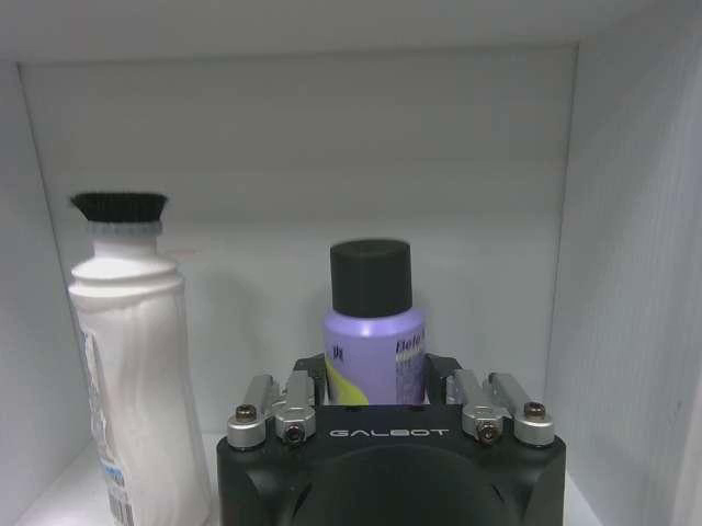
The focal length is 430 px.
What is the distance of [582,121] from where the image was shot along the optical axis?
198mm

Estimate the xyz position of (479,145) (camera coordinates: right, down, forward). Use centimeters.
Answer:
(6.4, -6.2, 21.6)

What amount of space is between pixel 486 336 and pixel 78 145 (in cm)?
24.0

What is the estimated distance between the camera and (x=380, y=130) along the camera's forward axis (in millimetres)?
216

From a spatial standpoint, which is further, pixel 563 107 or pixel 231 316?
pixel 231 316

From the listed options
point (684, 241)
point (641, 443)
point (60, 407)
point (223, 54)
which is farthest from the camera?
point (60, 407)

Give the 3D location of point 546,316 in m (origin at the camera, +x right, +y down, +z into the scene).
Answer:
(0.107, 0.026, 0.238)

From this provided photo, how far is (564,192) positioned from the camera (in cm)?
21.9

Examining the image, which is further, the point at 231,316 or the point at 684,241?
the point at 231,316

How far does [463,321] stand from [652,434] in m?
0.10

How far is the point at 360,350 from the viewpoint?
175mm

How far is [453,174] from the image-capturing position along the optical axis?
0.22m

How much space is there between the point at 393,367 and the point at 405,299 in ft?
0.09

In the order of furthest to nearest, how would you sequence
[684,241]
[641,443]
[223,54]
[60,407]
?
[60,407]
[223,54]
[641,443]
[684,241]

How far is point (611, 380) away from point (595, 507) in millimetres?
61

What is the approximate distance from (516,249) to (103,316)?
0.635 ft

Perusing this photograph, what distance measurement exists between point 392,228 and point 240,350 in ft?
0.36

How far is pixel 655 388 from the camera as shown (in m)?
0.15

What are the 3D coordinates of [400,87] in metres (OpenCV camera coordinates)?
(0.023, -0.089, 0.210)

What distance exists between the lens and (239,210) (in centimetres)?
22.9

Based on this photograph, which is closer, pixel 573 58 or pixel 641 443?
pixel 641 443

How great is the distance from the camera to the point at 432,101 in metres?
0.21

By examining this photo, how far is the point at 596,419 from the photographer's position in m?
0.19
